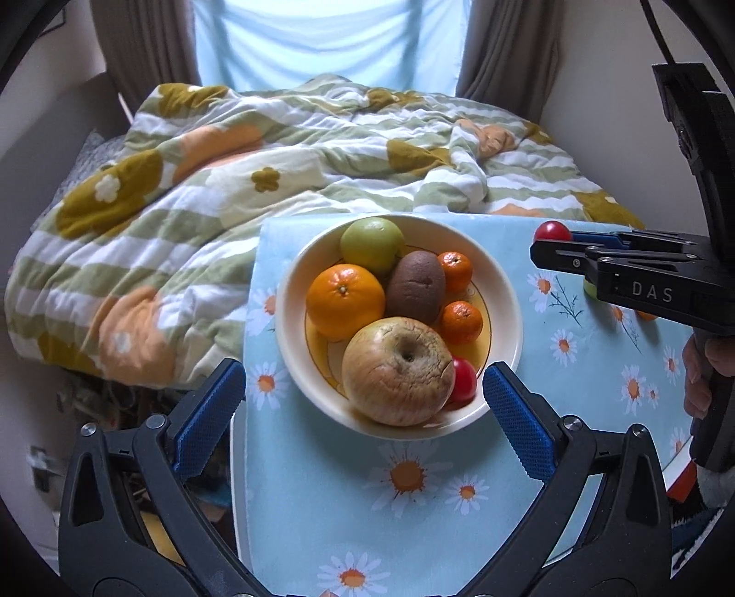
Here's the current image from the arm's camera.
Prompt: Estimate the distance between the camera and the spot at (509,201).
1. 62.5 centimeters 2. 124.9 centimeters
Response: 1

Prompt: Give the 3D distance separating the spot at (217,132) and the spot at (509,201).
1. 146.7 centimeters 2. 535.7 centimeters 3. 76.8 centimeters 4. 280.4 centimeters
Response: 3

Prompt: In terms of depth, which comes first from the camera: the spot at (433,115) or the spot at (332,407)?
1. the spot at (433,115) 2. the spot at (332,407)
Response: 2

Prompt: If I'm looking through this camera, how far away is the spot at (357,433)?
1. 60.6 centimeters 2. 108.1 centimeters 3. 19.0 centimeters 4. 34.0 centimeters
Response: 3

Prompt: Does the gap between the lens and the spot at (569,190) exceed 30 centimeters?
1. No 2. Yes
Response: 2

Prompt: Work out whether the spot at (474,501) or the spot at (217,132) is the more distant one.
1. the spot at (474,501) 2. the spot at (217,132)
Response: 2

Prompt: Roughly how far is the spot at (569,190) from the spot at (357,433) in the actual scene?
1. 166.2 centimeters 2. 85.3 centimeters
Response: 2

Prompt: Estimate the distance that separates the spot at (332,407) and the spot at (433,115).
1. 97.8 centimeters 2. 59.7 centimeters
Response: 1

